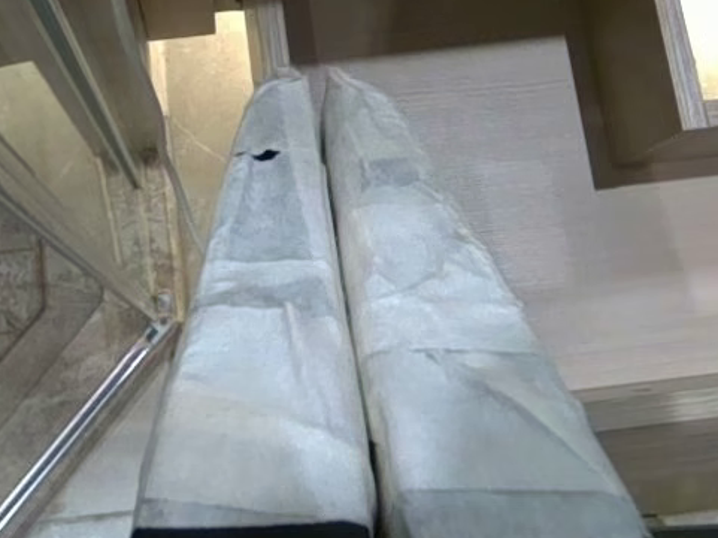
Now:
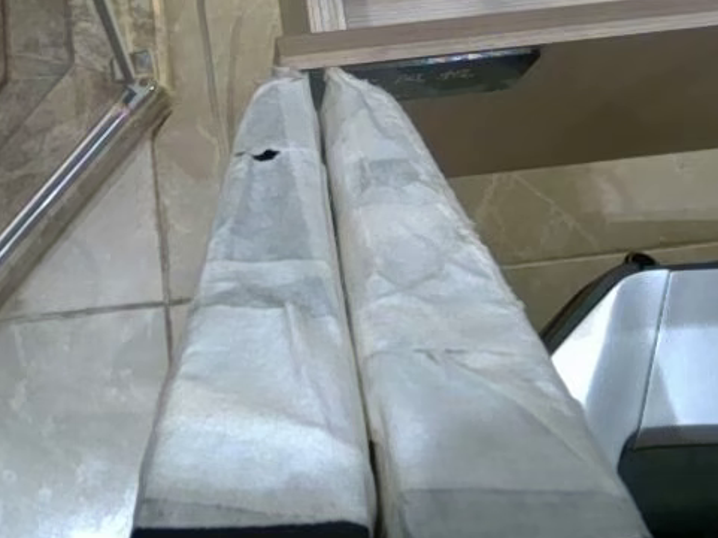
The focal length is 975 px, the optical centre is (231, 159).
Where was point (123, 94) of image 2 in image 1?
[146, 331]
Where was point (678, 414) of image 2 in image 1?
out of view
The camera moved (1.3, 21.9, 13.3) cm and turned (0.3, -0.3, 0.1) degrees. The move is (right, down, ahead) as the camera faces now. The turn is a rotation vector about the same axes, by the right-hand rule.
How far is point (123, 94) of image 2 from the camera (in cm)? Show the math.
Match in image 1: (146, 331)
Lens distortion: small
With the camera's turn undone = (146, 331) rotated by (-0.3, 0.3, -0.1) degrees = (151, 336)
Shift in y = 336 - 94 = 242 px
Pixels from centre = 336 - 159 = 177 px
Depth = (focal length * move down - pixels from centre * move ahead) / shift = (975 * 21.9 - 177 * 13.3) / 242 = (21352.5 - 2354.1) / 242 = 18998.4 / 242 = 78.5 cm
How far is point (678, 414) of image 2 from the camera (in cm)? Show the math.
Match in image 1: out of view, so can't triangulate
Depth: about 53.0 cm
